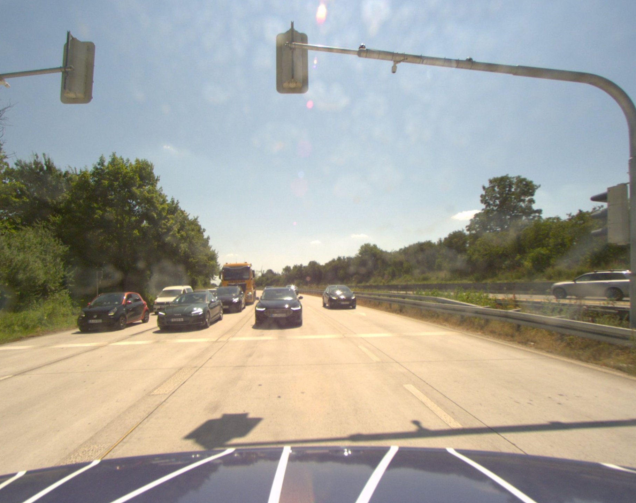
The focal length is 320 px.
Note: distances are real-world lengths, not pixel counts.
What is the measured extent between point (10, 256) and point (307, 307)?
17116 millimetres

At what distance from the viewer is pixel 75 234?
22.6 meters

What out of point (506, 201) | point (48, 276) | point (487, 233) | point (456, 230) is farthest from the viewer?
point (456, 230)

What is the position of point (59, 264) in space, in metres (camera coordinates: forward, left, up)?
(18.54, 16.46, -0.84)

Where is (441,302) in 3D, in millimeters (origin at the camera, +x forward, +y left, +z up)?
(12991, -4795, -2091)

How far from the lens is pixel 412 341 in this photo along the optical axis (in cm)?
903

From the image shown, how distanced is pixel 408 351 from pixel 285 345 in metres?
3.18

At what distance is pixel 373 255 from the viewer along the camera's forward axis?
7304 cm

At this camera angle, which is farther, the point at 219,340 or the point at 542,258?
the point at 542,258

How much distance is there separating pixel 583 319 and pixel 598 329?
34 centimetres

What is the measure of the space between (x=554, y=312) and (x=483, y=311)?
236 centimetres

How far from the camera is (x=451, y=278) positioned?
4205 centimetres

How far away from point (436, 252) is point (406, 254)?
25.0ft

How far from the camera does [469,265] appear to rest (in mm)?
40088

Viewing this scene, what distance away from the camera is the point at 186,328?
10821mm

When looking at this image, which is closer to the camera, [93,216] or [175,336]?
[175,336]

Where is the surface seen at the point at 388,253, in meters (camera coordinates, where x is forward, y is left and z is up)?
(64.57, -13.36, -0.71)

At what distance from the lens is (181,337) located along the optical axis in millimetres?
10236

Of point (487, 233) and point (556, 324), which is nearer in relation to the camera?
point (556, 324)

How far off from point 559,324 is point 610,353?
97 cm

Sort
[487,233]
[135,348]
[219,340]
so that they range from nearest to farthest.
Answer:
[135,348]
[219,340]
[487,233]

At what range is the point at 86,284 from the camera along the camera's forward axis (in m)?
20.1

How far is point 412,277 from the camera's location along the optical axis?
51673mm
